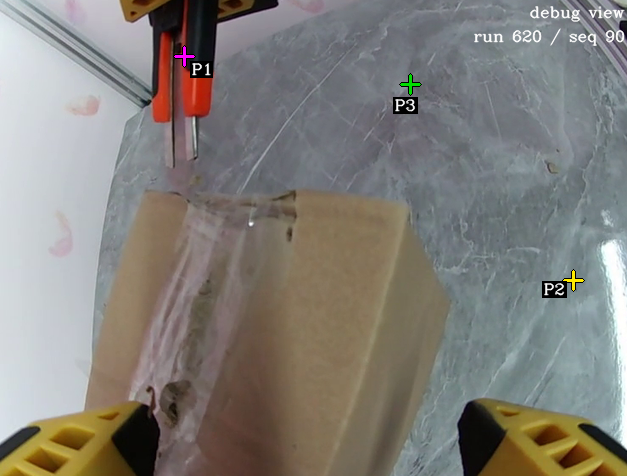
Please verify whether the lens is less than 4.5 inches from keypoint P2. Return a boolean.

false

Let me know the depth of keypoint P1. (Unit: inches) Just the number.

5.0

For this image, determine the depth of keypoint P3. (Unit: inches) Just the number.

12.2

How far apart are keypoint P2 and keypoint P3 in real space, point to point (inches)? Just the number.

8.9

